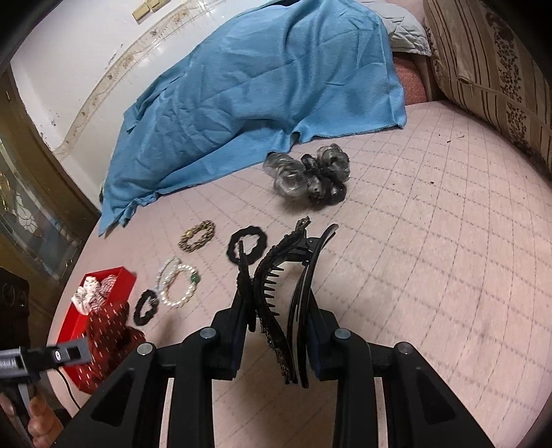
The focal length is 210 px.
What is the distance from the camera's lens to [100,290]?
28.2 centimetres

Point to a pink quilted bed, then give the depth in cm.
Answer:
(431,241), 15.3 cm

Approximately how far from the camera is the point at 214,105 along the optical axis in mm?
377

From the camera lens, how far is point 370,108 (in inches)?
12.47

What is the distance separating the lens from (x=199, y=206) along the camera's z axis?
1.232 feet

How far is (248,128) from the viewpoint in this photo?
16.47 inches

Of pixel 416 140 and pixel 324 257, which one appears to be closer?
pixel 324 257

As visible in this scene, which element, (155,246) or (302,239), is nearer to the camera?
(302,239)

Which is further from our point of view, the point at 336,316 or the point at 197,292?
the point at 197,292

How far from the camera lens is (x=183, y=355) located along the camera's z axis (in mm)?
63

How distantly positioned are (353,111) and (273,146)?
0.178 metres

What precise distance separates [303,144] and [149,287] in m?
0.368

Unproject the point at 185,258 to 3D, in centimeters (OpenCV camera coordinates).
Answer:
(-12.9, 3.1, 29.4)

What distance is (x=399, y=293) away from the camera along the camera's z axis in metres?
0.143

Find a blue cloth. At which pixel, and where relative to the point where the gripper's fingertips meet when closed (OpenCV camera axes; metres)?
(248, 103), offset (-0.049, -0.307, 0.235)

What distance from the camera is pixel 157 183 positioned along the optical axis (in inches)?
21.45

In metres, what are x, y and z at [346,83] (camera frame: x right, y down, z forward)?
(0.150, -0.312, 0.324)

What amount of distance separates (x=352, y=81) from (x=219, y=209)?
36.3 centimetres

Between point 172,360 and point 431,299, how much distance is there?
0.173 meters
